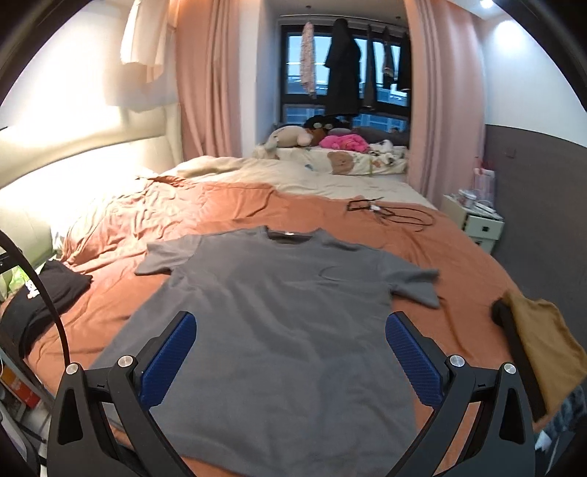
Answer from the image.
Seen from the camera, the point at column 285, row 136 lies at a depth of 65.7 in.
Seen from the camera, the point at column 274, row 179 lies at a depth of 44.3 in.
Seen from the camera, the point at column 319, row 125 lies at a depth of 81.6 in.
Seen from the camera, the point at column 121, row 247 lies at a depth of 24.3 in.
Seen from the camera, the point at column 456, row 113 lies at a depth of 48.5 in.
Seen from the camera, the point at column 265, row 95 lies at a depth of 71.3 in.
